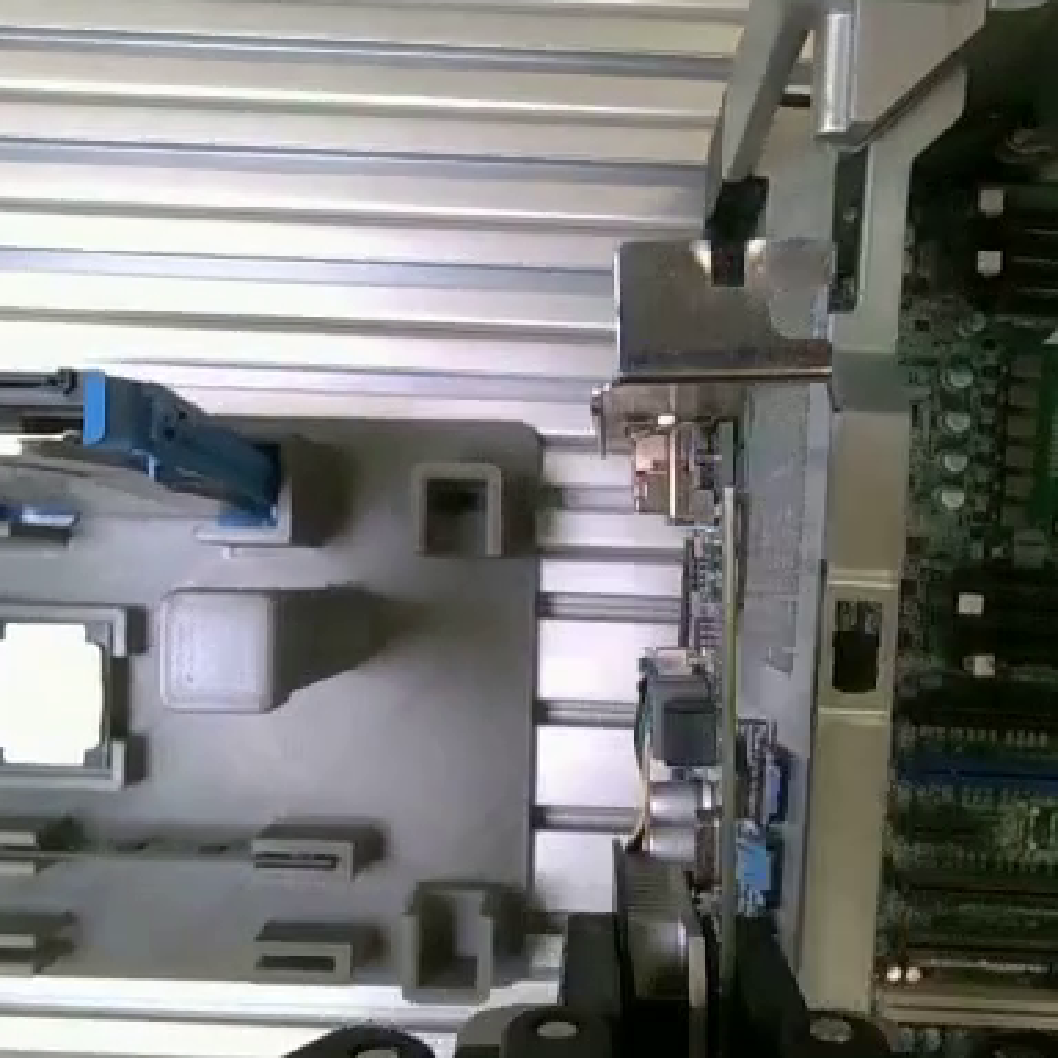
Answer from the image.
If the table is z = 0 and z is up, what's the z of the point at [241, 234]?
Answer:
The point at [241, 234] is 0.0 inches above the table.
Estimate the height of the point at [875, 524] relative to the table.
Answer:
Measured up from the table, the point at [875, 524] is at 6.6 inches.
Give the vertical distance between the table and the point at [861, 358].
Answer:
Measured up from the table, the point at [861, 358] is at 6.1 inches.
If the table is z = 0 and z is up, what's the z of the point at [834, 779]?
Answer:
The point at [834, 779] is 6.6 inches above the table.
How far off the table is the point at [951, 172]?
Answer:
The point at [951, 172] is 0.9 inches above the table.
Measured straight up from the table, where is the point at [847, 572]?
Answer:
The point at [847, 572] is 6.6 inches above the table.
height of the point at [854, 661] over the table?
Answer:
Relative to the table, the height of the point at [854, 661] is 6.6 inches.
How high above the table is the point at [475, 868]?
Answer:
Relative to the table, the height of the point at [475, 868] is 0.0 inches.
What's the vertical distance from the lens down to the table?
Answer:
The lens's height over the table is 15.7 inches.
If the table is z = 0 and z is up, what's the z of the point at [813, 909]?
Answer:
Measured up from the table, the point at [813, 909] is at 6.6 inches.
